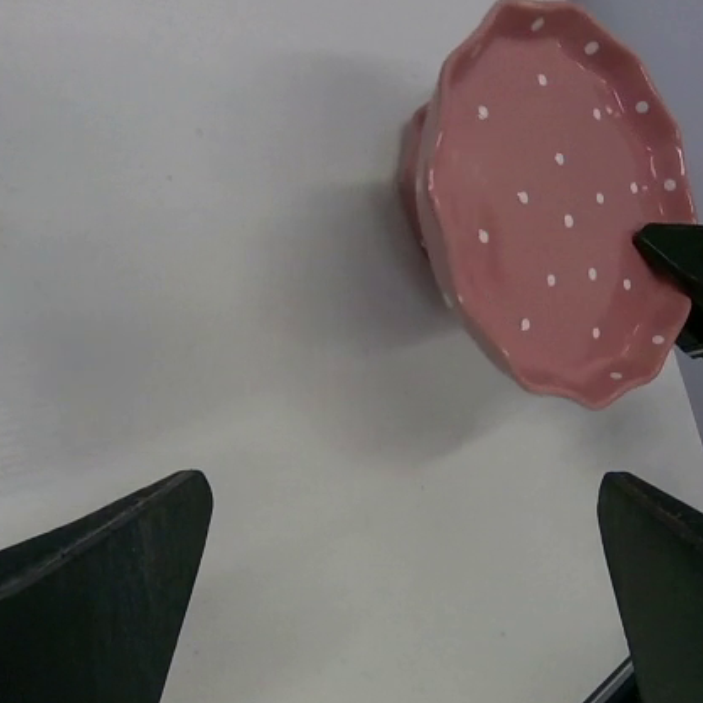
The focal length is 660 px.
What's the fingertip-to-target distance if the target is the pink plate at (548, 154)?
Answer: The separation between the fingertips and the pink plate at (548, 154) measures 243 millimeters.
